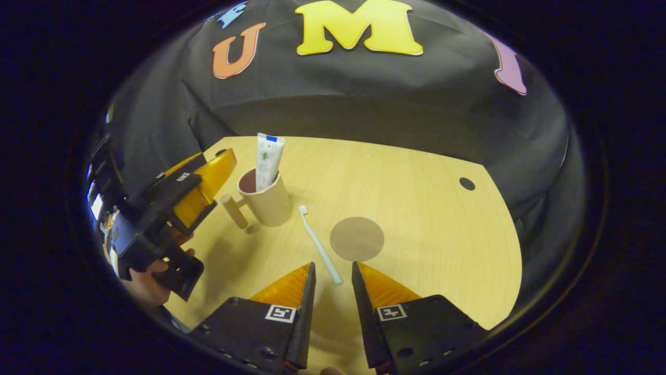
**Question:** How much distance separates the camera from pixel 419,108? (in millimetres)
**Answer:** 358 millimetres

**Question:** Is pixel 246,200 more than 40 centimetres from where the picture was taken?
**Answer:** Nope

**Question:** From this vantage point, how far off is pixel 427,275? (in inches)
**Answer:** 8.1 inches

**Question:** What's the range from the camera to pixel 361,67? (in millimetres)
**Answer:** 319 millimetres

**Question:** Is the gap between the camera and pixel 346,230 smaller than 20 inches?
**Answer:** Yep

